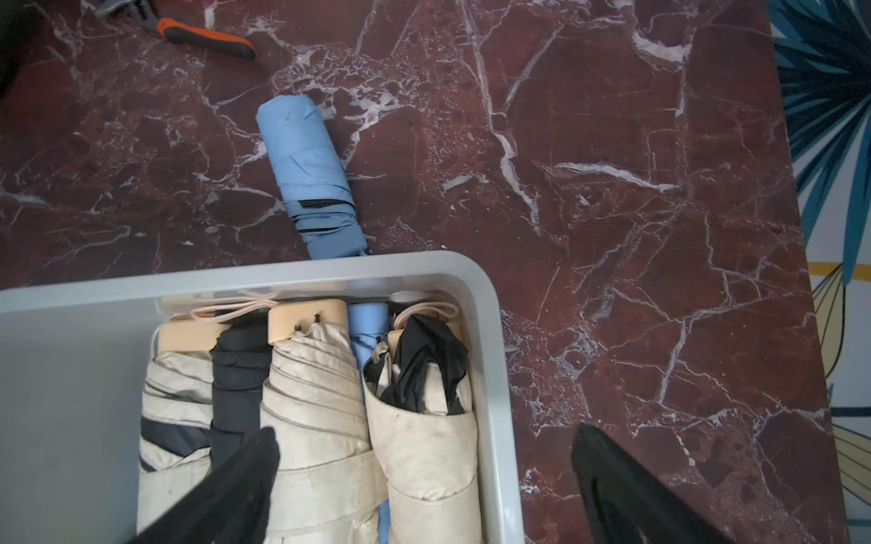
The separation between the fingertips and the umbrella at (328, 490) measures 12.0 centimetres.
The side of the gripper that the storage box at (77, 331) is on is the left.
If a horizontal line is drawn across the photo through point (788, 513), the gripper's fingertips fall above it.
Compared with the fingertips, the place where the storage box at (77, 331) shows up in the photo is higher.
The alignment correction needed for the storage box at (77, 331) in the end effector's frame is 20.8 centimetres to the left and 2.4 centimetres down.
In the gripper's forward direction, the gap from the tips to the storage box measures 8.1 centimetres.
